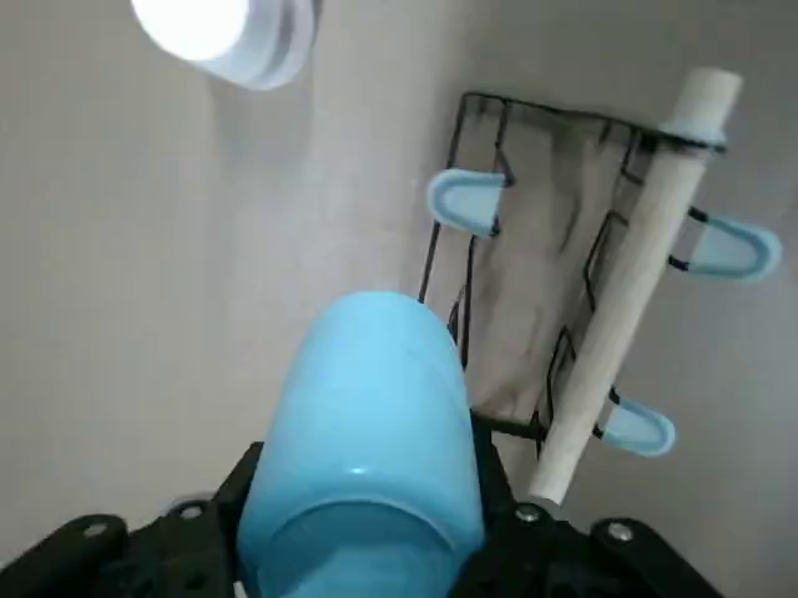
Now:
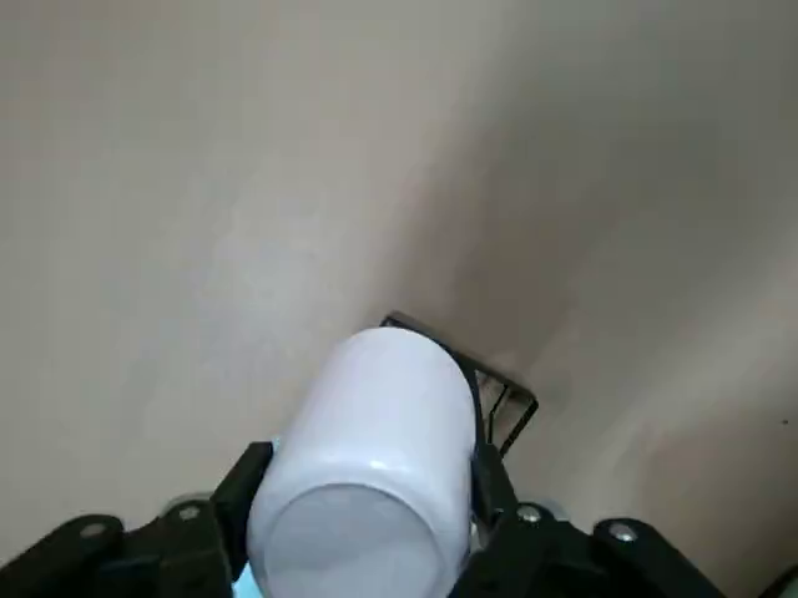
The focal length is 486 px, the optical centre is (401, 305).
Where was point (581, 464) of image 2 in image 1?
[748, 209]
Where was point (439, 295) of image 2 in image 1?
[522, 43]
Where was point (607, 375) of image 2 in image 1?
[766, 77]
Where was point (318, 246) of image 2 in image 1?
[360, 29]
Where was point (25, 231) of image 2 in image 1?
[43, 129]
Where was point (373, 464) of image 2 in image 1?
moved
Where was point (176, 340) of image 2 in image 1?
[237, 204]
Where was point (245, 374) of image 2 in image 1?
[321, 219]
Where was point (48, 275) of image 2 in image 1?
[84, 174]
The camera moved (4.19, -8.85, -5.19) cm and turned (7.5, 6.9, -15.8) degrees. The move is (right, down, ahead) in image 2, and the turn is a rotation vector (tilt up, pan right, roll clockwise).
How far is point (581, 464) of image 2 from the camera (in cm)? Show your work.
Same point in image 1: (748, 209)
Lens distortion: small
Corrected for the turn = (748, 209) rotated by (-7.5, -6.9, 15.8) degrees = (669, 360)
Shift in y = 360 − 464 = -104 px
Pixels from centre = 360 − 305 = 55 px
Depth = (focal length × move down − pixels from centre × move ahead) ÷ shift = (486 × (-8.85) − 55 × (-5.19)) ÷ (-104) = (-4301.1 − (-285.45)) ÷ (-104) = -4015.65 ÷ (-104) = 38.6 cm
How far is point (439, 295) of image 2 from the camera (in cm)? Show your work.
Same point in image 1: (522, 43)
Lens distortion: small
Corrected for the turn = (522, 43) rotated by (-7.5, -6.9, 15.8) degrees = (510, 156)
Shift in y = 156 − 295 = -139 px
Pixels from centre = 156 − 305 = -149 px
Depth = (focal length × move down − pixels from centre × move ahead) ÷ shift = (486 × (-8.85) − (-149) × (-5.19)) ÷ (-139) = (-4301.1 − 773.31) ÷ (-139) = -5074.41 ÷ (-139) = 36.5 cm
